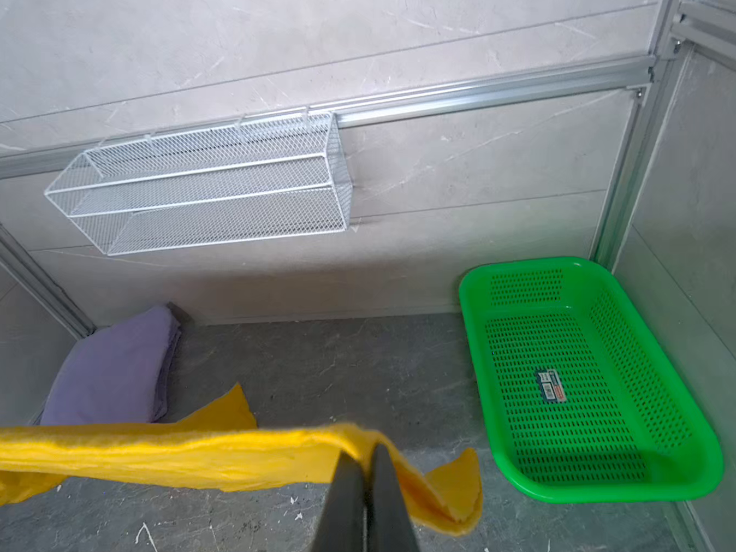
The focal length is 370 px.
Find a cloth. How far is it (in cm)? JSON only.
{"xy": [112, 380], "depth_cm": 72.5}
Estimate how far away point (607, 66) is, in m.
0.460
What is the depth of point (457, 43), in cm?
46.3
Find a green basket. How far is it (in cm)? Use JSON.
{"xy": [595, 423], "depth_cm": 57.0}
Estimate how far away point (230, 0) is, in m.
0.453
